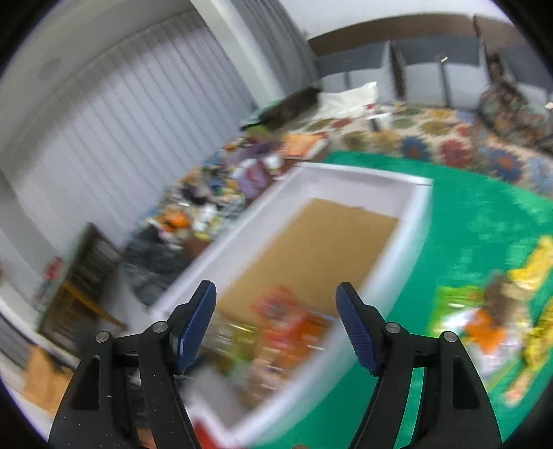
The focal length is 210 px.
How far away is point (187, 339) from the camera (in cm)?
7.4

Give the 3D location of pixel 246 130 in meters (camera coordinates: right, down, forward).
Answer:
(-0.217, -0.781, 1.562)

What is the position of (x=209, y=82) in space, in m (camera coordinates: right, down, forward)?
(-0.863, -1.981, 2.293)

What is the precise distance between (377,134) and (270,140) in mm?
716

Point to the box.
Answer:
(418,220)

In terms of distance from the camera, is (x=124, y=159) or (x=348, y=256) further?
(x=124, y=159)

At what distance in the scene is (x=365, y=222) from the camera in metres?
0.419

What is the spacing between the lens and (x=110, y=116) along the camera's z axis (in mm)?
1736

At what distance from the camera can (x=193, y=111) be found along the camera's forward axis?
234.2 centimetres

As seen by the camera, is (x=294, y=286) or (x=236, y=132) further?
(x=236, y=132)

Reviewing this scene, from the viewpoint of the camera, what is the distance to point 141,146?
213.1cm

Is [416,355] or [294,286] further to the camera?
[294,286]

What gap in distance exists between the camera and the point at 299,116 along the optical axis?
1440 millimetres

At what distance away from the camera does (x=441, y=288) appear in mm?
251

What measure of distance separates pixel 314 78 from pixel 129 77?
221.2 centimetres

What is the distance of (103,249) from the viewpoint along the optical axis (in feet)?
7.216

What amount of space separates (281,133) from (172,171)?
70.91 inches

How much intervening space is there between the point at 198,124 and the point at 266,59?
1490 mm
